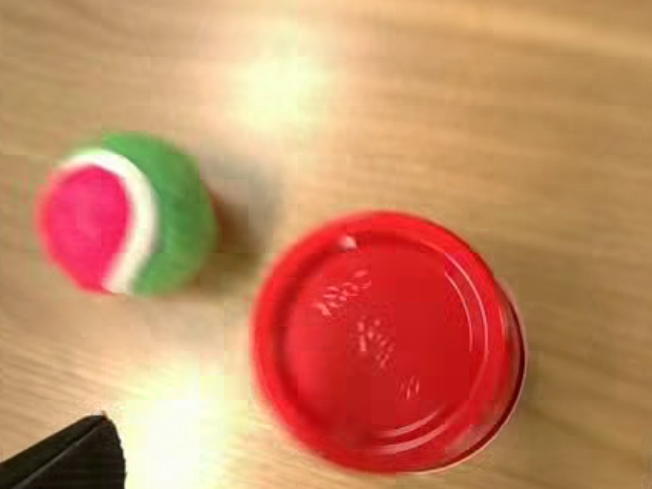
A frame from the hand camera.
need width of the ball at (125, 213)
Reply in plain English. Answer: 6.2 centimeters
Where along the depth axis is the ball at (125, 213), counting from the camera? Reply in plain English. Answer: Around 21.3 centimeters.
